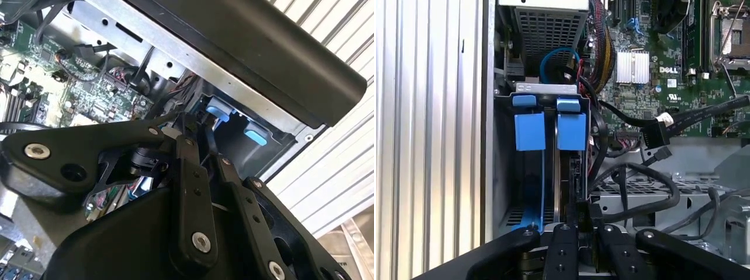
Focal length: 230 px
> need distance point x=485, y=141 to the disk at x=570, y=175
65 mm
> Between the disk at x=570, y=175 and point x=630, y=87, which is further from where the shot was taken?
Point x=630, y=87
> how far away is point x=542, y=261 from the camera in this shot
102 mm
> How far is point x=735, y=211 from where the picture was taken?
188 mm
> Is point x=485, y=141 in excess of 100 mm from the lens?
Yes
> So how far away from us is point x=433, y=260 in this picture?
307 mm
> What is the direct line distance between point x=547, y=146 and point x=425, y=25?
268 mm
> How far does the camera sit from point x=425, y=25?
307 mm
